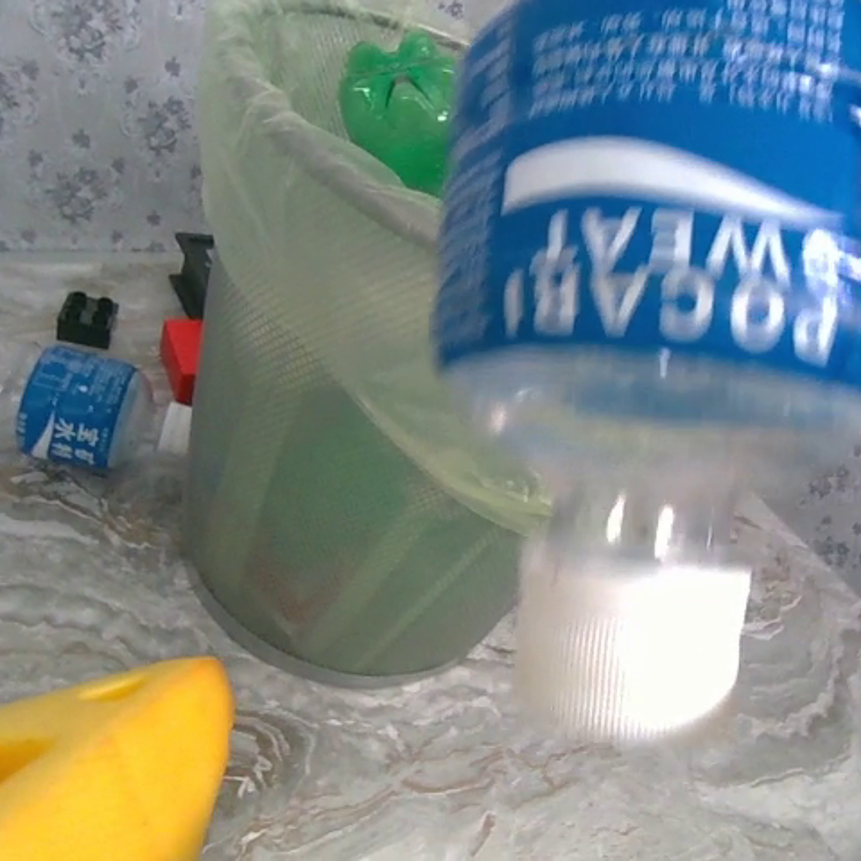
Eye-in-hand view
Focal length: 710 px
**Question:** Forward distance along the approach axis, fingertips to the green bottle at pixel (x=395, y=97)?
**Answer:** ~29.5cm

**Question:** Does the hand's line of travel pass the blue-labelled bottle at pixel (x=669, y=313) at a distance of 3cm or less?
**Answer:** nope

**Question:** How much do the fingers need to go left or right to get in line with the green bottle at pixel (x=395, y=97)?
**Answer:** left 7.2cm

